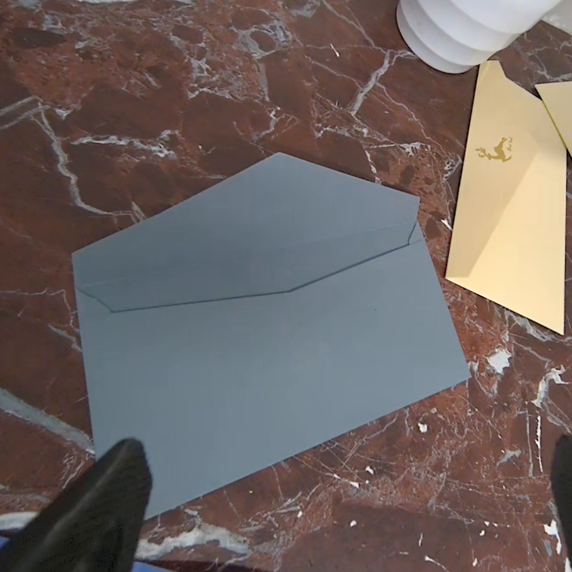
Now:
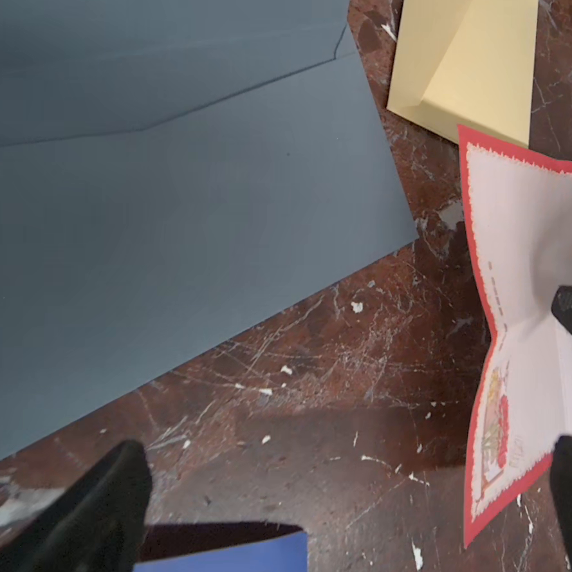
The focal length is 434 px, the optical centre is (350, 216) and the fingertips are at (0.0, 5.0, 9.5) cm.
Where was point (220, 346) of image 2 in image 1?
[325, 443]
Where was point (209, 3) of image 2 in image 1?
[331, 216]
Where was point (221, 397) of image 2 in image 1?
[324, 482]
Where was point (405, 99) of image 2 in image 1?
[458, 272]
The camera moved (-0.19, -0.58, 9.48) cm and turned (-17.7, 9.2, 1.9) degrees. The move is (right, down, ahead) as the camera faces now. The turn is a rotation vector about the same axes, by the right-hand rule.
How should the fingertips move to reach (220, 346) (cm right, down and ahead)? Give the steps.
Same point in image 1: (325, 443)
Lens distortion: small, but non-square pixels can throw off triangulation
Estimated depth ≈ 16.9 cm
Right of the camera ≈ -5.1 cm
Down from the camera ≈ 4.8 cm
Offset = (right, down, depth) - fingertips = (-5.1, 4.8, 16.9) - (0.0, 5.0, 9.5) = (-5.1, -0.2, 7.4) cm
Between the fingers? no
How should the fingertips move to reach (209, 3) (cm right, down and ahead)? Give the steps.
Same point in image 1: (331, 216)
Lens distortion: small, but non-square pixels can throw off triangulation
Estimated depth ≈ 17.5 cm
Right of the camera ≈ -5.7 cm
Down from the camera ≈ -8.0 cm
Offset = (right, down, depth) - fingertips = (-5.7, -8.0, 17.5) - (0.0, 5.0, 9.5) = (-5.7, -13.0, 8.0) cm
Between the fingers? no
